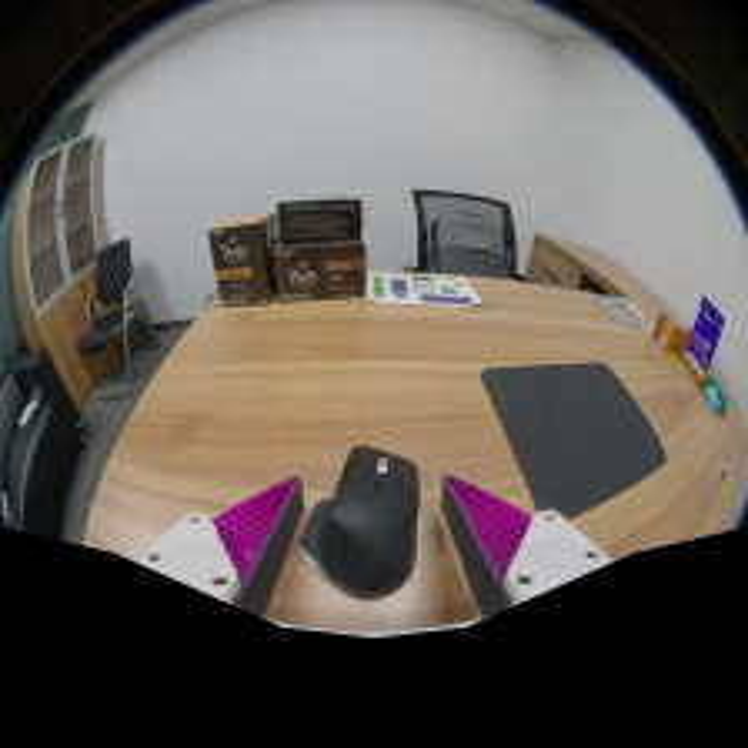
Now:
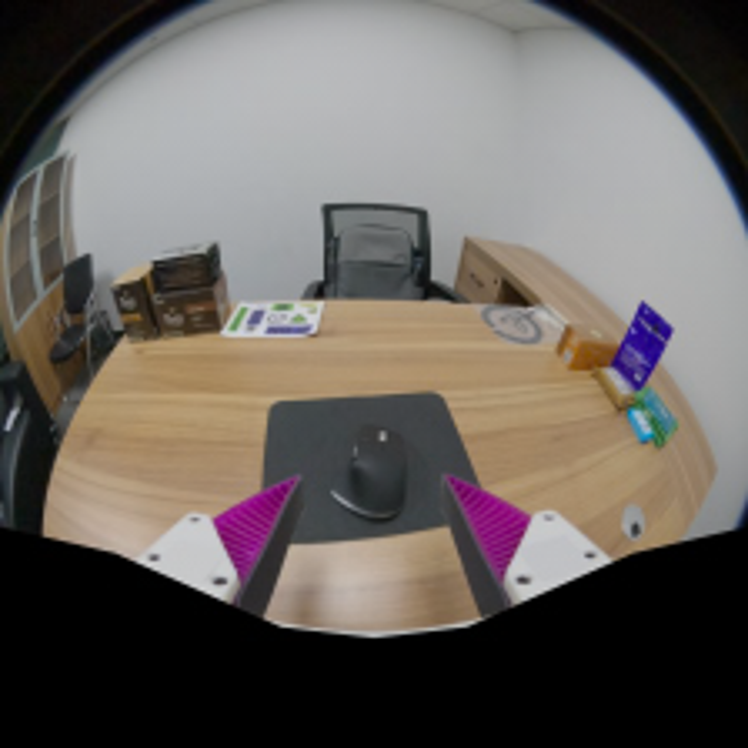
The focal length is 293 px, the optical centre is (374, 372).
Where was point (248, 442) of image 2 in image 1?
[476, 412]
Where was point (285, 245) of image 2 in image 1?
hidden
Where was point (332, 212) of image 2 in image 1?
[421, 198]
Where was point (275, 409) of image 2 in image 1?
[485, 376]
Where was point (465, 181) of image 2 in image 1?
[526, 180]
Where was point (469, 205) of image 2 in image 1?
[530, 203]
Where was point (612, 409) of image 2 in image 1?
[695, 385]
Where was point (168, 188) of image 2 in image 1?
[220, 173]
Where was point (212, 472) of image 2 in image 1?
[446, 454]
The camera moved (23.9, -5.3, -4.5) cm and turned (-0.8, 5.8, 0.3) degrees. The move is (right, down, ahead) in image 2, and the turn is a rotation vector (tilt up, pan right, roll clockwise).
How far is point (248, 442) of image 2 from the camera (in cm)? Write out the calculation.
Same point in image 1: (476, 412)
Lens distortion: too large to triangulate
Depth by eye: about 34.6 cm
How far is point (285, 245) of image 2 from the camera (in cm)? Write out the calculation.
Same point in image 1: hidden, so can't triangulate
Depth by eye: about 156.9 cm
